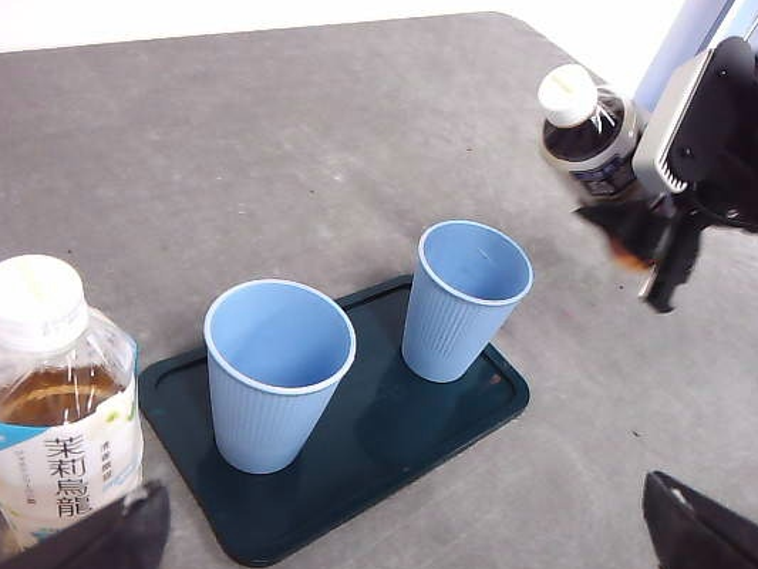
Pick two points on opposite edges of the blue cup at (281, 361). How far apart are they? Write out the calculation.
Physical size ≈ 11.6 cm
Endpoints: (274, 280), (291, 460)
Size in the image = √((291 - 274)² + (460 - 280)²) = 181 px
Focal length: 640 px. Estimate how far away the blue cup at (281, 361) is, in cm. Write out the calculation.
Distance from the camera = focal length × physical size / size in the image = 640 × 11.6 / 181 = 41.0 cm
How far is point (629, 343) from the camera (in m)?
0.611
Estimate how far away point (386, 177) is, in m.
0.679
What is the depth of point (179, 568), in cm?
37.3
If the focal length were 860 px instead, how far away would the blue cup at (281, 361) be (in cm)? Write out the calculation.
Distance from the camera = focal length × physical size / size in the image = 860 × 11.6 / 181 = 55.1 cm
